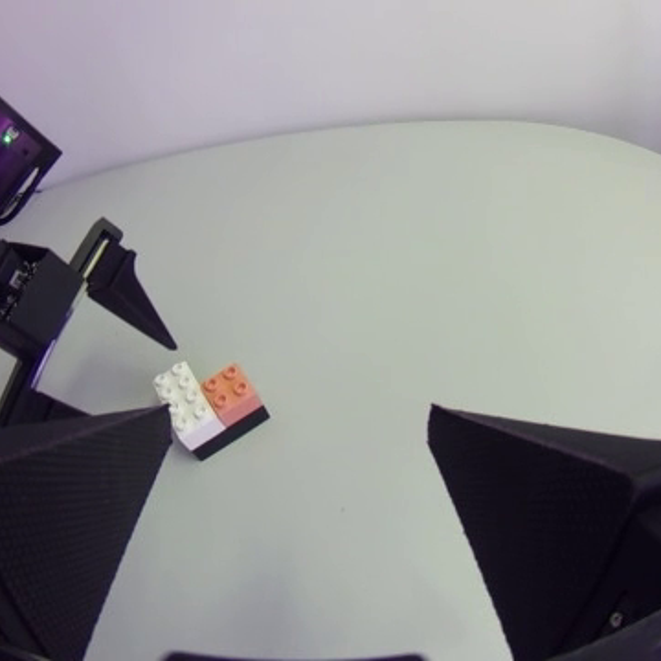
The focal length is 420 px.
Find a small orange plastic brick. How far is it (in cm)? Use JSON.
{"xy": [234, 397], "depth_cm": 27.9}
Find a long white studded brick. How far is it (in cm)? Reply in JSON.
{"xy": [197, 425], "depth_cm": 27.3}
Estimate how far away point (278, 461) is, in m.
0.28
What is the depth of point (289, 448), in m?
0.29
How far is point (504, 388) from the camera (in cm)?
28.0
